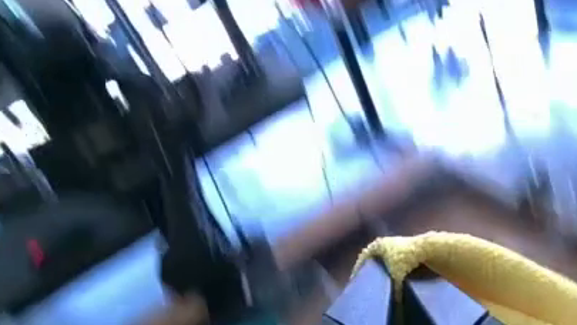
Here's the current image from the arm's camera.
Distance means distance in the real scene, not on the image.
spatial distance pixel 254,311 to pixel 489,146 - 1989 mm
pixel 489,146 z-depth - 2269 mm
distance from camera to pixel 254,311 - 625 mm
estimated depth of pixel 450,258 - 96 mm
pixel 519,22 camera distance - 3330 mm
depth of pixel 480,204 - 626 mm
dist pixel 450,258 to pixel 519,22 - 3809 mm
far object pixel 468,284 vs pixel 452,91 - pixel 452,91
